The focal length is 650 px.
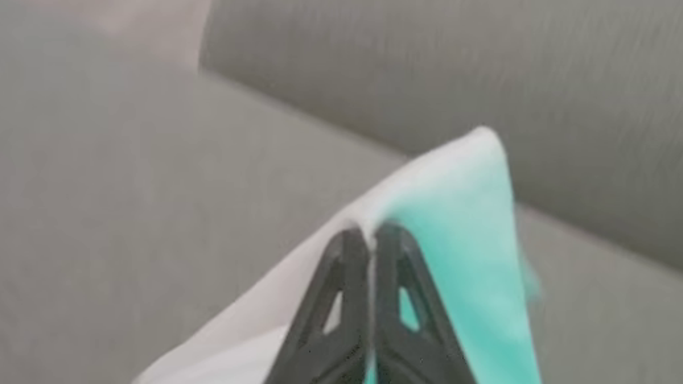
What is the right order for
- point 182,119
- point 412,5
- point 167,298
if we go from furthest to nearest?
point 412,5, point 182,119, point 167,298

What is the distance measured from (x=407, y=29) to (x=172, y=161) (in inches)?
6.59

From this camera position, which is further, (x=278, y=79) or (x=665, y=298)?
(x=278, y=79)

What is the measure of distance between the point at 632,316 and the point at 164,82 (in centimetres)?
20.9

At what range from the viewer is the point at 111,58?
0.290 m

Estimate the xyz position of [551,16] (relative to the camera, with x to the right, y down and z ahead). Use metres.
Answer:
(0.113, -0.094, 0.346)

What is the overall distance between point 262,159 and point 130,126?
5.4cm

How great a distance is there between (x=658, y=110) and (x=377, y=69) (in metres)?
0.150

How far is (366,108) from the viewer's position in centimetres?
37.8

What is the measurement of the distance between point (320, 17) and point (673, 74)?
0.193 meters

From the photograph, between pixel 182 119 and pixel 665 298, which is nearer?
pixel 665 298

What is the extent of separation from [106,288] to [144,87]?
10.5 cm

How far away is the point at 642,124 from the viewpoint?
32.5cm

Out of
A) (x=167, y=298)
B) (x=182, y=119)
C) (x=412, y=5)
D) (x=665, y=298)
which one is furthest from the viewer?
(x=412, y=5)

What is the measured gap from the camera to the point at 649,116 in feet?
1.063

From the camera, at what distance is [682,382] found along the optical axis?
0.685ft

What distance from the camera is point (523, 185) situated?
0.354 metres

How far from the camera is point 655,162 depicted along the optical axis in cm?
32.5

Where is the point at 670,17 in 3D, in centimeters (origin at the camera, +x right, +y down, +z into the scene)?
(17.5, -9.3, 33.9)

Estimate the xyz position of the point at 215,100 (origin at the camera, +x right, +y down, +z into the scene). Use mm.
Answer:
(-53, -39, 279)

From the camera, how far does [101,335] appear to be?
0.197 metres

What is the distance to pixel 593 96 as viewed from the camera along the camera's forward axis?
0.331 metres
